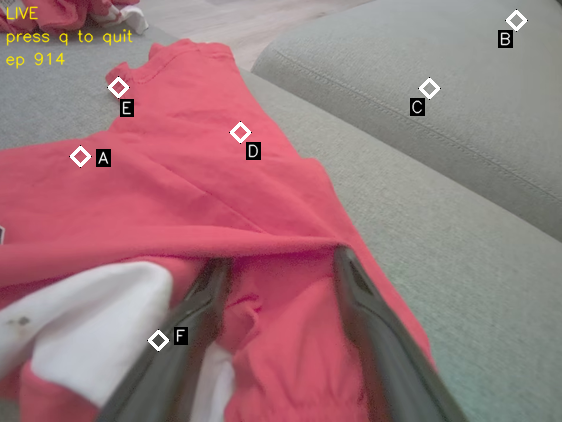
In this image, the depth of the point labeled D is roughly 19.0 centimeters.
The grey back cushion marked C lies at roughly 41.3 centimeters from the camera.
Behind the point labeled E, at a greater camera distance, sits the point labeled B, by 65.8 centimeters.
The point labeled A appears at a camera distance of 13.3 centimeters.
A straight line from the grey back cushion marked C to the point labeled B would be 79.7 centimeters long.
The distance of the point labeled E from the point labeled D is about 11.1 centimeters.
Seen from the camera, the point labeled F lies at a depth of 6.8 centimeters.
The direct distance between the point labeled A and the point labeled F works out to 10.6 centimeters.
